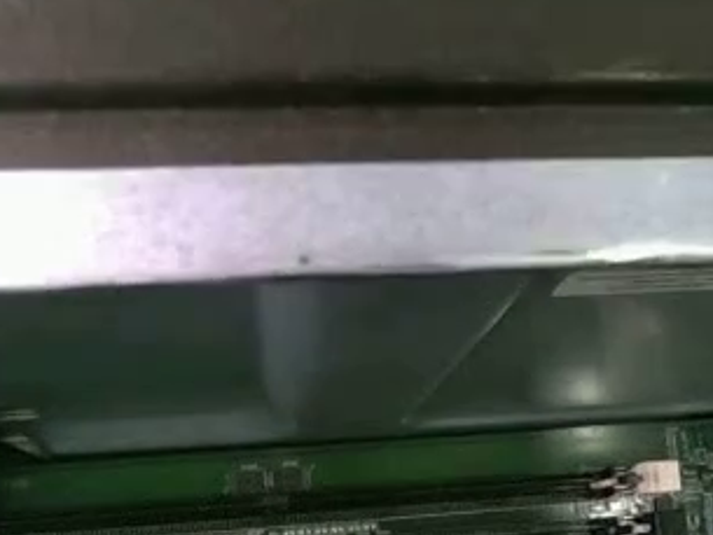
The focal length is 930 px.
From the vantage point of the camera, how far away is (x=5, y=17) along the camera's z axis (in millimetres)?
52

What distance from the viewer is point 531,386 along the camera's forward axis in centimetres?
15.3

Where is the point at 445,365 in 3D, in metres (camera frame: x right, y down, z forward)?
(0.012, 0.014, 0.128)

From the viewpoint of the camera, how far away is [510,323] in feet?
0.352

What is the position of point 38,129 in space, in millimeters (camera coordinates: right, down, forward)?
(-17, -7, 52)

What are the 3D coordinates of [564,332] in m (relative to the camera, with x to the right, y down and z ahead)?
(0.026, 0.008, 0.114)

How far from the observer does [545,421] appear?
0.195m

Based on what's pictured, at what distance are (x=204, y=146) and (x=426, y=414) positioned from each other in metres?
0.128

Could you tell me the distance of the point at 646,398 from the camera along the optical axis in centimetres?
17.3

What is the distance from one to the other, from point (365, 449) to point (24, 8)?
0.495 feet

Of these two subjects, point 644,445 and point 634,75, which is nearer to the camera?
point 634,75

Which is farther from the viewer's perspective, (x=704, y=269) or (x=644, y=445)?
(x=644, y=445)

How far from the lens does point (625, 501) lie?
7.42 inches

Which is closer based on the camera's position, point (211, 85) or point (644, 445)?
point (211, 85)

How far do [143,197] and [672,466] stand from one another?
0.517 feet

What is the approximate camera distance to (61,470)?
0.188m

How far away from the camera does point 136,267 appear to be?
50mm

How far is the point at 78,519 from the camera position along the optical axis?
18.6cm

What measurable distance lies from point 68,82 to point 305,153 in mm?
13

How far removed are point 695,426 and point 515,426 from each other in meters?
0.043
